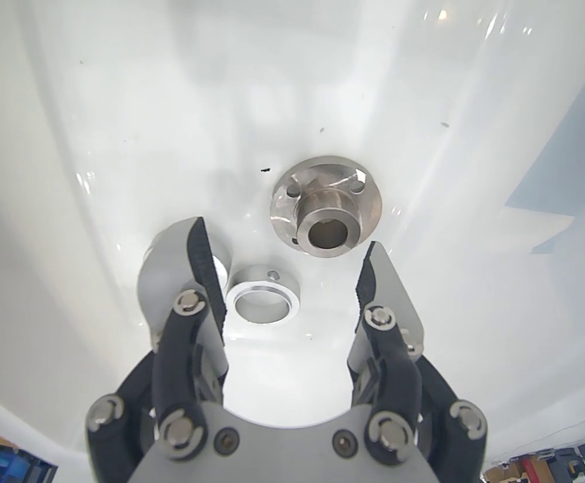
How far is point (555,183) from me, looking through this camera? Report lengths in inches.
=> It's about 5.5 inches away.
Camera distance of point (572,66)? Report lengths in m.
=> Looks like 0.105 meters.
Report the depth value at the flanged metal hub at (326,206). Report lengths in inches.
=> Maybe 4.9 inches.
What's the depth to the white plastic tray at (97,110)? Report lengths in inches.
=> Roughly 4.6 inches.
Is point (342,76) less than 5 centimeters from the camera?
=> no
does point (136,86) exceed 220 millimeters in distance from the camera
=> no
